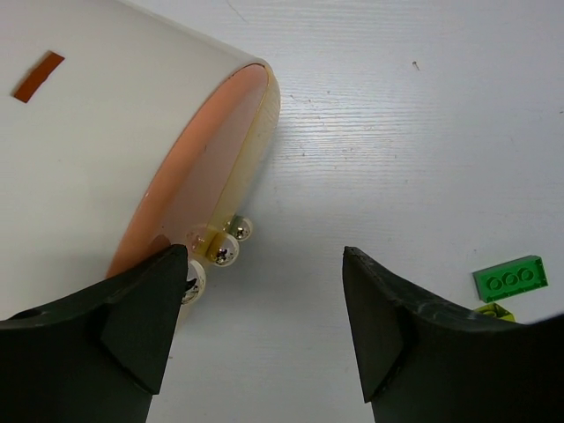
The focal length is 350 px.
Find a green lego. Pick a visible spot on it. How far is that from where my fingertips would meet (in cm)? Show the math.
Where the fingertips would meet: pixel (262, 253), depth ≈ 14.9 cm
Green lego: pixel (522, 275), depth ≈ 35.0 cm
Ahead = object depth - fingertip depth = 35.0 - 14.9 = 20.1 cm
Right of the fingertips ≈ 25.8 cm
Down from the fingertips ≈ 4.5 cm
Straight-line distance = √(ahead² + right² + down²) = √(20.1² + 25.8² + 4.5²) = 33.0 cm
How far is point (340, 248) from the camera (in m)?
0.369
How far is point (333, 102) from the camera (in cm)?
35.1
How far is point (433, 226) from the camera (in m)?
0.360
